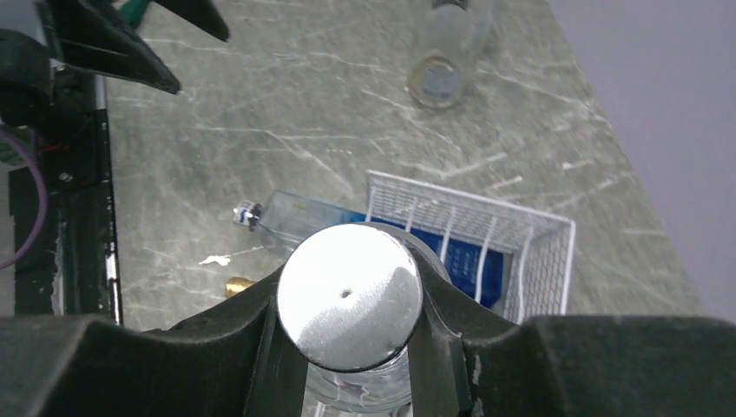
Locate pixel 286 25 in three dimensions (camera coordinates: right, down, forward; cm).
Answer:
(-13.9, -28.6, 59.2)

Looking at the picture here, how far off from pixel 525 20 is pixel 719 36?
10.67 inches

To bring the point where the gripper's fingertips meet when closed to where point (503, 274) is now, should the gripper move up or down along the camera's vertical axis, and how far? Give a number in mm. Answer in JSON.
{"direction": "down", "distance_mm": 60}

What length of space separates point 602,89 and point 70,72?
0.783 m

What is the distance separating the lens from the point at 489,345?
0.126 feet

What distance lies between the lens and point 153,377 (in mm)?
45

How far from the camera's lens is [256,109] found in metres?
0.546

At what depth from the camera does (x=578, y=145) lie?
53.9 centimetres

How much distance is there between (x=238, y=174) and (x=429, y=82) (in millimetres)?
286

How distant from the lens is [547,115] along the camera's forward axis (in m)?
0.552

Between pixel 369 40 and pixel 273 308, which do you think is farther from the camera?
pixel 369 40

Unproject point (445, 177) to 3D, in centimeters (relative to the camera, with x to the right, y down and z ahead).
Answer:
(9.8, -4.0, 52.1)

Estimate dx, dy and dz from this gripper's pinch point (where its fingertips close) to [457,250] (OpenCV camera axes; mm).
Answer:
(98, 30, 268)

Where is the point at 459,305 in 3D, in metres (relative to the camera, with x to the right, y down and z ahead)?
(0.019, 0.022, 0.085)

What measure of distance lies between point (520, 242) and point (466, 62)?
9.69 inches

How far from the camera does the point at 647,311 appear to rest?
47.1 centimetres

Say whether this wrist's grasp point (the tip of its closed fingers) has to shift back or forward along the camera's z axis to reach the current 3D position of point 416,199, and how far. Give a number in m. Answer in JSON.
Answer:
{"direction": "forward", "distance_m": 0.228}

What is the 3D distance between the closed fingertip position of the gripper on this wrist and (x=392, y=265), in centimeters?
5.6

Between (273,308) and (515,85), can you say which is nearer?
(273,308)

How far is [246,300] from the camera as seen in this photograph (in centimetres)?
8.9

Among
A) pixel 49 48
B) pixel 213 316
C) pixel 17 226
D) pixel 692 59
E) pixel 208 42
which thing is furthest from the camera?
pixel 208 42

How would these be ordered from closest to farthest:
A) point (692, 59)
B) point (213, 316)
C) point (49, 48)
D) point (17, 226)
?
point (213, 316)
point (49, 48)
point (692, 59)
point (17, 226)

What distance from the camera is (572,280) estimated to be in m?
0.480

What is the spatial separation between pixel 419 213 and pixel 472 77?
28.3 cm

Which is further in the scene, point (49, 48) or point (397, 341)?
point (49, 48)

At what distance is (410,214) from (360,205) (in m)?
0.135

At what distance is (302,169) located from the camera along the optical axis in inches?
20.45
